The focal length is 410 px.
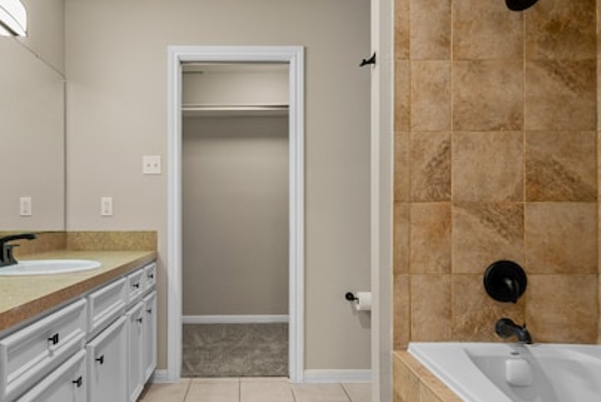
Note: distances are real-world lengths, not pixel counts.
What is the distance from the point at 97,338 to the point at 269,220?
2.81m

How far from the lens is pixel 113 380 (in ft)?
5.19

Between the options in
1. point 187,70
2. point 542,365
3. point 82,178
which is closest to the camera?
point 542,365

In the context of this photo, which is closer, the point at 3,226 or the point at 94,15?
the point at 3,226

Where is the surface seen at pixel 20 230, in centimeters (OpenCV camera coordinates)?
(-141, 15, 187)

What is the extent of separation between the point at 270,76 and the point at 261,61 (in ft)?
4.38

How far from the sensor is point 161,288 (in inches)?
95.8

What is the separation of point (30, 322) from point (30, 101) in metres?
1.54

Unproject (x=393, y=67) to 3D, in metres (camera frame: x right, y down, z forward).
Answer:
(0.36, -0.53, 1.79)

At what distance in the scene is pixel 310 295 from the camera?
256cm

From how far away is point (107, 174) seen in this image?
2.44 meters

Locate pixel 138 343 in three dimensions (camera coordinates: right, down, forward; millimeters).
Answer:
(-839, 739, 1977)

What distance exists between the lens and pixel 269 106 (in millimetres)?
3915

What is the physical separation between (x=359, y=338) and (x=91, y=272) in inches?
68.7

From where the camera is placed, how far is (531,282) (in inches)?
71.0

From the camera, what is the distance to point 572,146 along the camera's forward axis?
1.84 metres

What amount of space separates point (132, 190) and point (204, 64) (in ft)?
3.04

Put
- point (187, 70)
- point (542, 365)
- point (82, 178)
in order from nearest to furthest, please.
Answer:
point (542, 365) → point (82, 178) → point (187, 70)

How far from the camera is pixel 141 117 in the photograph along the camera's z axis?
8.15ft

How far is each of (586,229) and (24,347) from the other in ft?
6.68

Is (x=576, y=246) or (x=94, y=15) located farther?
(x=94, y=15)

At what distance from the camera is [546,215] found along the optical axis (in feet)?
5.97

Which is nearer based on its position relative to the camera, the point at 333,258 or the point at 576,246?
the point at 576,246
